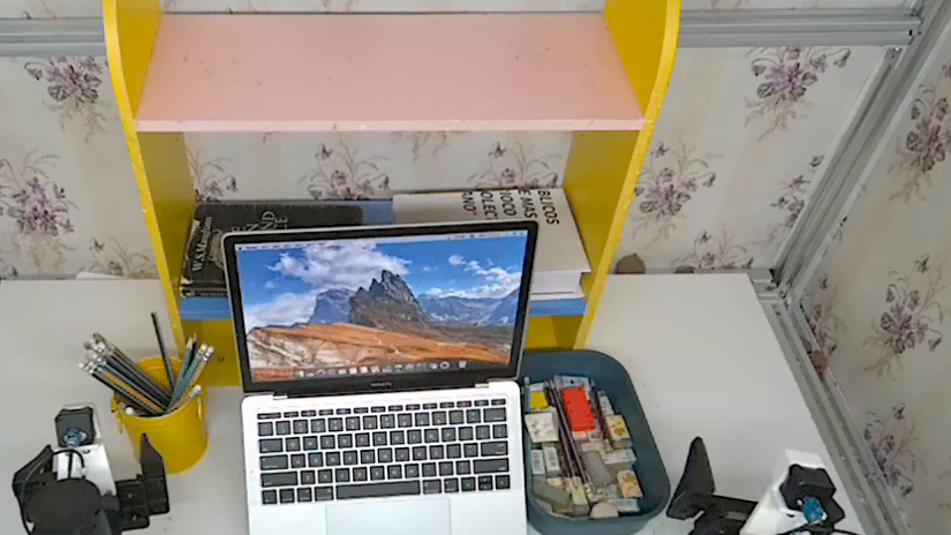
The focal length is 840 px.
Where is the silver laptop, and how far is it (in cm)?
(385, 368), 90.4 cm
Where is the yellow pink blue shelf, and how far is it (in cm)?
(185, 69), 85.6 cm
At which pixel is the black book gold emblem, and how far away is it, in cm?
(212, 218), 106.8 cm
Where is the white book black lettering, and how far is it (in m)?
(560, 266), 0.995 m
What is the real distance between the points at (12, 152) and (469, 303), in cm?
67.1
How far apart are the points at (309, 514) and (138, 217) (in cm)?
36.5
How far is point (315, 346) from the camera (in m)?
0.874
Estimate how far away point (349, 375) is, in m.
0.903
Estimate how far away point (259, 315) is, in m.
0.840
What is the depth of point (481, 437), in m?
0.926
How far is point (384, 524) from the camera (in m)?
0.922
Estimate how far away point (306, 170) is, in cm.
114.9
